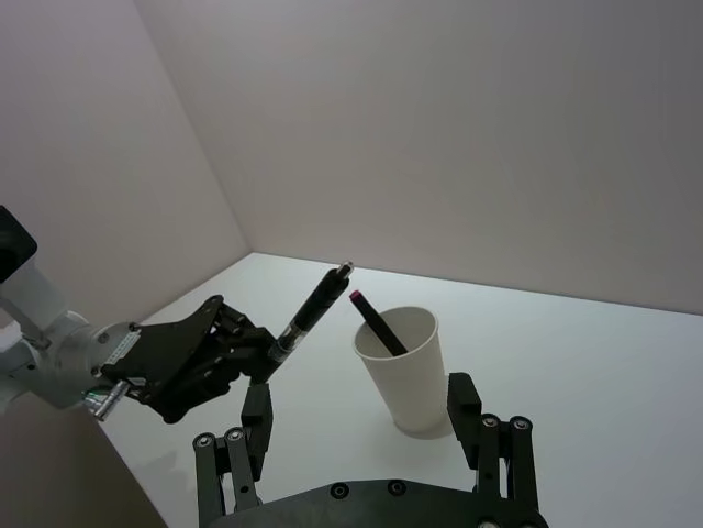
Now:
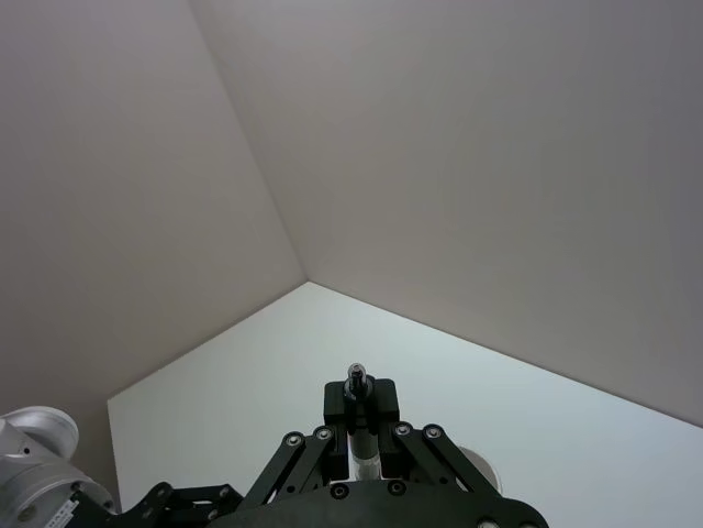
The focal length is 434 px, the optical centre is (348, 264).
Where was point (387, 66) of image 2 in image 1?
[326, 43]
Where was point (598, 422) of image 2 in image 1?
[499, 307]
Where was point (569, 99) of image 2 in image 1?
[462, 61]
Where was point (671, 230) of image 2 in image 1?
[533, 150]
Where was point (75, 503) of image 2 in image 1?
[137, 332]
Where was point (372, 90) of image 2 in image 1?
[314, 64]
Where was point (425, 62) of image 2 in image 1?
[357, 38]
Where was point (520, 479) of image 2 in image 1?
[447, 350]
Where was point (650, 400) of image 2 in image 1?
[533, 287]
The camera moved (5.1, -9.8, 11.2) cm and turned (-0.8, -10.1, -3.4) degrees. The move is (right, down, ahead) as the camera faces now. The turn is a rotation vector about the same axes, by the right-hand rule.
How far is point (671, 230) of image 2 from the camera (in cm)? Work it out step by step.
Same point in image 1: (533, 150)
Lens distortion: small
With the camera's turn undone = (533, 150) rotated by (0.8, 10.1, 3.4) degrees = (640, 146)
Parallax in y = 146 − 230 = -84 px
Pixels from centre = 146 − 264 = -118 px
Depth = (focal length × move down − pixels from centre × move ahead) ÷ parallax = (434 × (-9.8) − (-118) × 11.2) ÷ (-84) = (-4253.2 − (-1321.6)) ÷ (-84) = -2931.6 ÷ (-84) = 34.9 cm
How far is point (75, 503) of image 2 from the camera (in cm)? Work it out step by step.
Same point in image 1: (137, 332)
Lens distortion: small
With the camera's turn undone = (137, 332) rotated by (0.8, 10.1, 3.4) degrees = (222, 312)
Parallax in y = 312 − 503 = -191 px
Pixels from centre = 312 − 264 = 48 px
Depth = (focal length × move down − pixels from centre × move ahead) ÷ parallax = (434 × (-9.8) − 48 × 11.2) ÷ (-191) = (-4253.2 − 537.6) ÷ (-191) = -4790.8 ÷ (-191) = 25.1 cm
